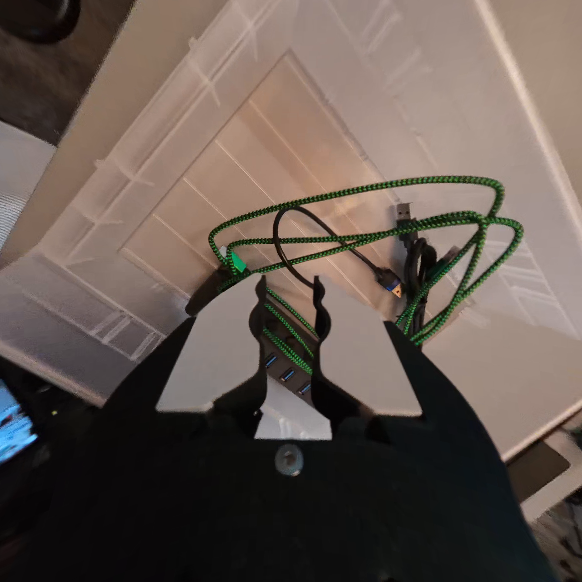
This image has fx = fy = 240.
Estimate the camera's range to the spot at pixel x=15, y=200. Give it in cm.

25.3

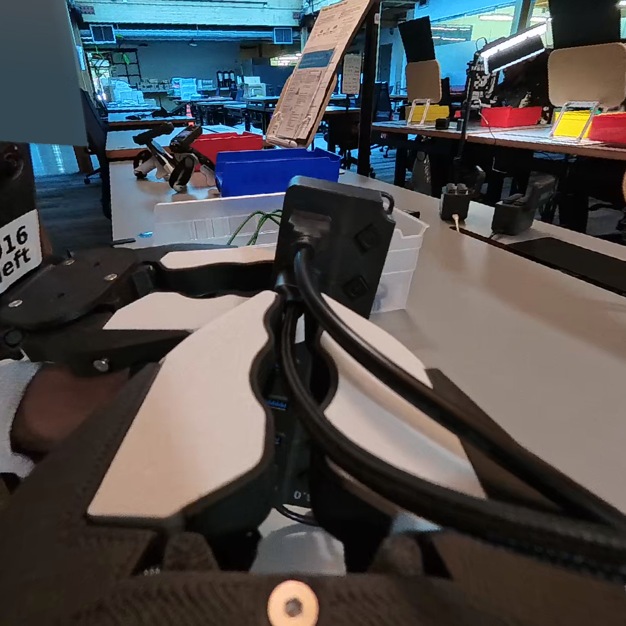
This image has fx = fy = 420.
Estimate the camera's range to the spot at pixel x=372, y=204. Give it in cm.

16.0

